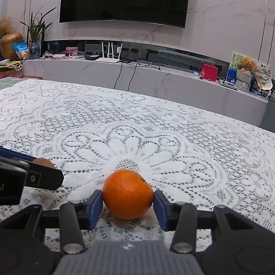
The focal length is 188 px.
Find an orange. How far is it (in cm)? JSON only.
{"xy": [128, 197], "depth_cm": 13.3}
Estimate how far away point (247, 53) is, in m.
1.24
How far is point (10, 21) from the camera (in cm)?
167.2
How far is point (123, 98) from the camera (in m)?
0.43
